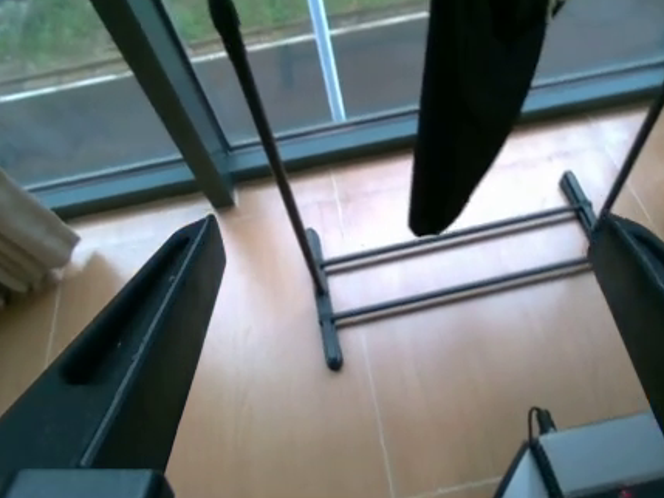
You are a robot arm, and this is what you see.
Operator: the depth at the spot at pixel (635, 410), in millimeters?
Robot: 1060 mm.
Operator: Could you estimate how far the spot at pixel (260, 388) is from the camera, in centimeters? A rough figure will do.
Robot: 118 cm from the camera.
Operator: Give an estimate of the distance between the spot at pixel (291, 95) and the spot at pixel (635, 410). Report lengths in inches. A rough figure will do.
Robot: I get 44 in.
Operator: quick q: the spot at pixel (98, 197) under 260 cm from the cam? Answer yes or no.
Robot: yes
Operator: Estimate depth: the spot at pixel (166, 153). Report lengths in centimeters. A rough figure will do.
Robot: I'd say 140 cm.
